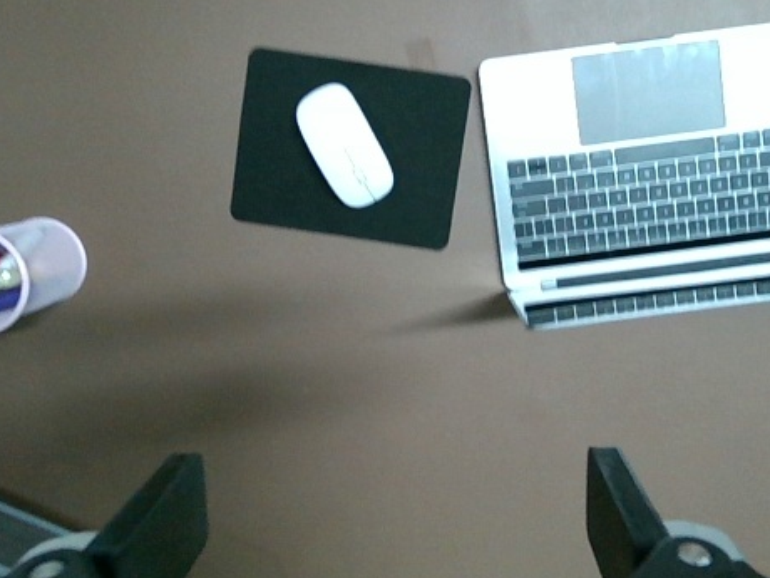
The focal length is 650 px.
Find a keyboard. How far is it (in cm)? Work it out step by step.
Location: (715, 188)
Opposite edges: (653, 145), (665, 250)
Size in pixels = sqrt((665 - 653)**2 + (250 - 145)**2) = 106 px
Real size ~ 9.7 cm
Distance from the camera = focal length * real size / size in pixels = 650 * 9.7 / 106 = 59.5 cm
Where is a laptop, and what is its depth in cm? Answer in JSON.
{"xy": [657, 163], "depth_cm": 59.3}
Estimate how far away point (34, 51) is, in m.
0.595
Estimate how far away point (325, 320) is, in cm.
61.7
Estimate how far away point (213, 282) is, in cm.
61.4
